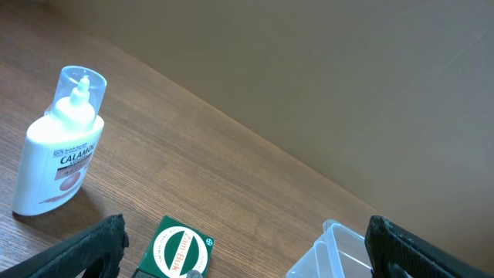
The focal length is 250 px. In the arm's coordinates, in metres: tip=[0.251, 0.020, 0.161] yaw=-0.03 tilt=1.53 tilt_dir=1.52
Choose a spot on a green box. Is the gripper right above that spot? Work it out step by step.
Green box: at (179, 251)
Where the gripper would land: below the image
Offset right in the image: about 0.015 m
Offset up in the image: about 0.090 m
Image right, in the arm's axes = (cos(yaw), sin(yaw)) = (cos(-0.03), sin(-0.03)) = (1.000, -0.030)
Image up, in the arm's axes = (-sin(yaw), cos(yaw)) = (0.030, 1.000)
Move = offset right * image right + offset up * image up = 0.015 * (1.000, -0.030) + 0.090 * (0.030, 1.000) = (0.018, 0.090) m
Goal = tip + move = (0.251, 0.020) + (0.018, 0.090) = (0.269, 0.110) m
Distance to move = sqrt(0.018^2 + 0.090^2) = 0.092 m
Lined up (within 0.02 m)? 0.092 >= 0.02, so no
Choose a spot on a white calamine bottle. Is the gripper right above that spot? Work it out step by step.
White calamine bottle: at (62, 136)
Where the gripper would land: below the image
Offset right in the image: about -0.111 m
Offset up in the image: about 0.096 m
Image right, in the arm's axes = (cos(yaw), sin(yaw)) = (cos(-0.03), sin(-0.03)) = (1.000, -0.030)
Image up, in the arm's axes = (-sin(yaw), cos(yaw)) = (0.030, 1.000)
Move = offset right * image right + offset up * image up = -0.111 * (1.000, -0.030) + 0.096 * (0.030, 1.000) = (-0.108, 0.099) m
Goal = tip + move = (0.251, 0.020) + (-0.108, 0.099) = (0.143, 0.119) m
Distance to move = sqrt((-0.108)^2 + 0.099^2) = 0.147 m
Lined up (within 0.02 m)? 0.147 >= 0.02, so no
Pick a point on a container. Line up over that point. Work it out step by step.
Container: at (335, 259)
Where the gripper would land: below the image
Offset right in the image: about 0.149 m
Offset up in the image: about 0.090 m
Image right, in the arm's axes = (cos(yaw), sin(yaw)) = (cos(-0.03), sin(-0.03)) = (1.000, -0.030)
Image up, in the arm's axes = (-sin(yaw), cos(yaw)) = (0.030, 1.000)
Move = offset right * image right + offset up * image up = 0.149 * (1.000, -0.030) + 0.090 * (0.030, 1.000) = (0.152, 0.086) m
Goal = tip + move = (0.251, 0.020) + (0.152, 0.086) = (0.403, 0.106) m
Distance to move = sqrt(0.152^2 + 0.086^2) = 0.175 m
Already lined up (within 0.02 m)? 0.175 >= 0.02, so no
